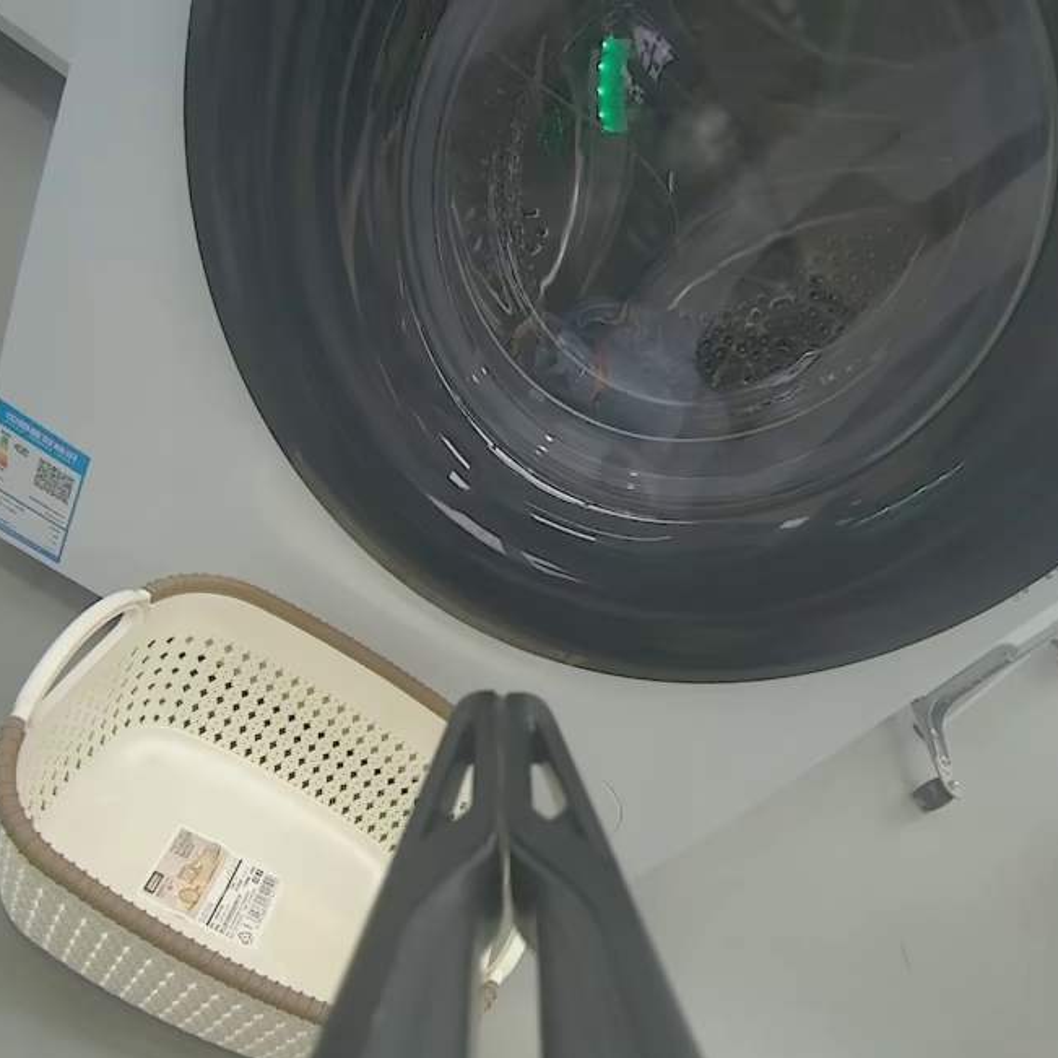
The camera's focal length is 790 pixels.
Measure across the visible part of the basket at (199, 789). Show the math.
Physical span ~ 24.1 cm
Opposite edges: (112, 991), (282, 601)
Apparent span = sqrt((282 - 112)**2 + (991 - 601)**2) = 425 px
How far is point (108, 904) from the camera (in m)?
0.342
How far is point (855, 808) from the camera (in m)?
1.102
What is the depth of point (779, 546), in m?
0.439
